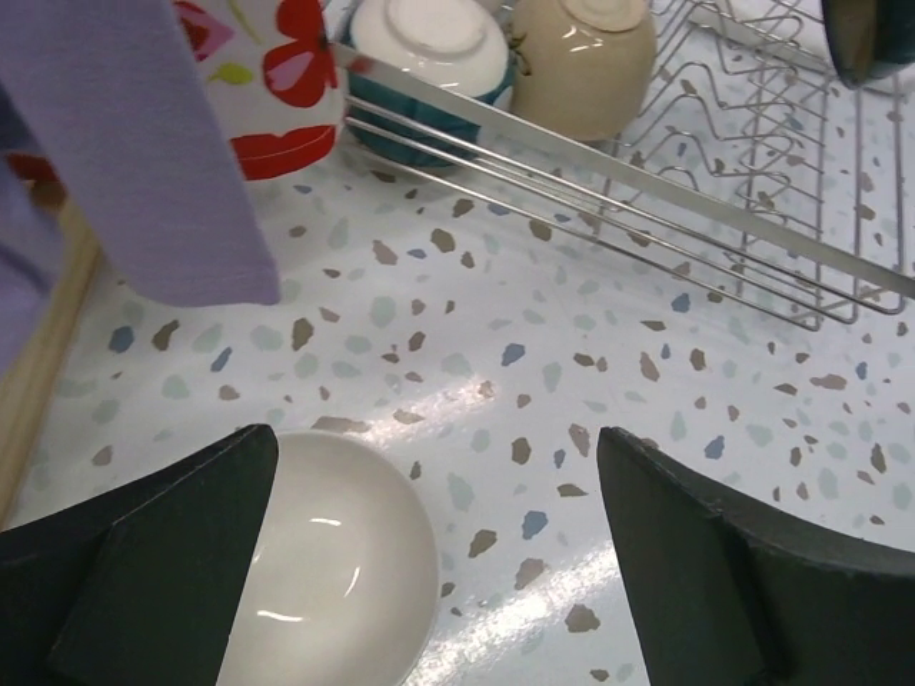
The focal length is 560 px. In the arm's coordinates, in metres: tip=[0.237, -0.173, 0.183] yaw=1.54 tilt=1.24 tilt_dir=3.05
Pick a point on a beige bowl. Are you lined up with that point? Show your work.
Beige bowl: at (582, 50)
Where the gripper would land if lowered straight down: (397, 495)
Error right in the image ~ 0.099 m
Error up in the image ~ 0.266 m
Image right, in the arm's axes = (cos(yaw), sin(yaw)) = (cos(1.54), sin(1.54)) = (0.031, 1.000)
Image up, in the arm's axes = (-sin(yaw), cos(yaw)) = (-1.000, 0.031)
Move = error right * image right + error up * image up = 0.099 * (0.031, 1.000) + 0.266 * (-1.000, 0.031) = (-0.263, 0.107) m
New position = tip + move = (0.237, -0.173) + (-0.263, 0.107) = (-0.026, -0.066) m
Length of the move = sqrt((-0.263)**2 + 0.107**2) = 0.284 m
Lined up (within 0.02 m)? 0.284 >= 0.02, so no
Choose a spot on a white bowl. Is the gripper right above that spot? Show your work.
White bowl: at (338, 603)
Where the gripper would land if lowered straight down: (397, 495)
Error right in the image ~ -0.023 m
Error up in the image ~ -0.048 m
Image right, in the arm's axes = (cos(yaw), sin(yaw)) = (cos(1.54), sin(1.54)) = (0.031, 1.000)
Image up, in the arm's axes = (-sin(yaw), cos(yaw)) = (-1.000, 0.031)
Move = error right * image right + error up * image up = -0.023 * (0.031, 1.000) + (-0.048) * (-1.000, 0.031) = (0.047, -0.024) m
New position = tip + move = (0.237, -0.173) + (0.047, -0.024) = (0.284, -0.197) m
Length of the move = sqrt(0.047**2 + (-0.024)**2) = 0.053 m
Lined up (within 0.02 m)? 0.053 >= 0.02, so no
